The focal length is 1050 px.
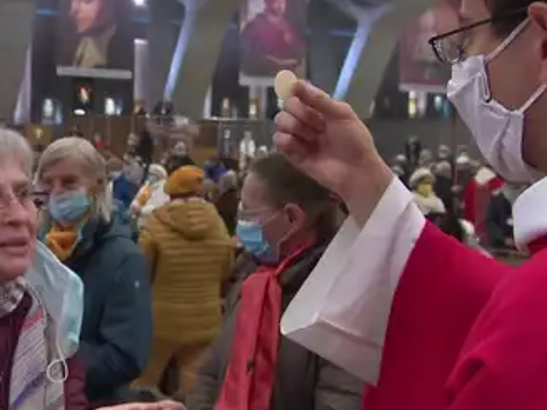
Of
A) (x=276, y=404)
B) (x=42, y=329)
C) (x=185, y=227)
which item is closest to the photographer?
(x=42, y=329)

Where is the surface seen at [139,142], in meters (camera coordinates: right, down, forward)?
(-1.89, -0.88, 14.74)

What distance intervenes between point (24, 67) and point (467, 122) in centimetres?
1799

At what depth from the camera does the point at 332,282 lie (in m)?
1.64

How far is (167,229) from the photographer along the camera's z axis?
19.7 feet

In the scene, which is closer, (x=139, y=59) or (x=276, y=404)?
(x=276, y=404)

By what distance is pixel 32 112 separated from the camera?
20242mm

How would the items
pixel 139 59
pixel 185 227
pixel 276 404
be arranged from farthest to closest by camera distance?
pixel 139 59 → pixel 185 227 → pixel 276 404

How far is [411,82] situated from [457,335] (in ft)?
60.0

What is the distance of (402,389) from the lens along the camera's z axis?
1.69 meters

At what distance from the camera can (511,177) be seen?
1.35 metres

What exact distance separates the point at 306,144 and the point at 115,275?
7.39 feet

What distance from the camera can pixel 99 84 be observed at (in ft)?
68.8

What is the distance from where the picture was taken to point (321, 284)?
1.66 m

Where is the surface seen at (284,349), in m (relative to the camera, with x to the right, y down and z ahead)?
(0.03, 0.39, 2.80)

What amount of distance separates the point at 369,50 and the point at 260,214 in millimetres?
18867

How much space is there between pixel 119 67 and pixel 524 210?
16534 millimetres

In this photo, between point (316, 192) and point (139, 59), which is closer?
point (316, 192)

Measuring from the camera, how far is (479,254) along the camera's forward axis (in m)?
1.74

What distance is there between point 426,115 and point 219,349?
2125 cm

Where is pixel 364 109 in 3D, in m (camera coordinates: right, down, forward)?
(1.95, -2.06, 22.58)

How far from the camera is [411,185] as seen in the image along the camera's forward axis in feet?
40.3

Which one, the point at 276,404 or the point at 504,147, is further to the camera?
the point at 276,404
